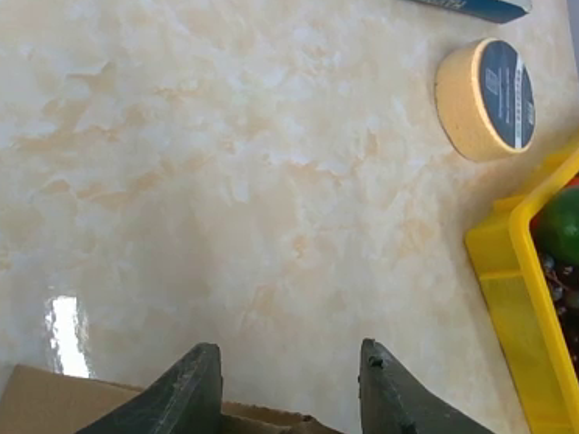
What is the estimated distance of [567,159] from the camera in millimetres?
584

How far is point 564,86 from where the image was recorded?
0.727 m

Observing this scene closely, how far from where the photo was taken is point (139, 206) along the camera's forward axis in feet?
1.043

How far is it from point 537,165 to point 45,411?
0.564 metres

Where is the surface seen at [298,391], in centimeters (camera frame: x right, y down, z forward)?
(0.5, 10.8, 37.0)

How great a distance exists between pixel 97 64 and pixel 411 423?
27.7 centimetres

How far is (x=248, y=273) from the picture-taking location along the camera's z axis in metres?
0.359

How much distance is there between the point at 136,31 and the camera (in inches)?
13.24

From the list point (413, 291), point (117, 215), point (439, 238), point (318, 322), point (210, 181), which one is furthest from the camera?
point (439, 238)

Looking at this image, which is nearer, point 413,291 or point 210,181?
point 210,181

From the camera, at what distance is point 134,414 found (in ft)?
0.309

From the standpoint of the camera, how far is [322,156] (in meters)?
0.421

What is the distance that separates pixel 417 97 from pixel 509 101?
0.088 meters

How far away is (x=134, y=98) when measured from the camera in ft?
1.075

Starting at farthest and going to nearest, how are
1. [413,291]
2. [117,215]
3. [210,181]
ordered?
[413,291], [210,181], [117,215]

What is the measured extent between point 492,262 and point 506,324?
6.1cm

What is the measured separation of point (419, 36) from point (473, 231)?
17.0 centimetres

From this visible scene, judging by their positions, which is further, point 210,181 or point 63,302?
point 210,181

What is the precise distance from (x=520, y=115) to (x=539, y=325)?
0.608ft

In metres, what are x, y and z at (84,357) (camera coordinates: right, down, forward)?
(-0.097, 0.067, 0.283)

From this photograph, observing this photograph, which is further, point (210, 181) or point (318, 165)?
point (318, 165)

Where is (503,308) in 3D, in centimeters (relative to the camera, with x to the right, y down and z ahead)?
(18.5, 8.0, 52.1)

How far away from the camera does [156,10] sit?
34.8cm
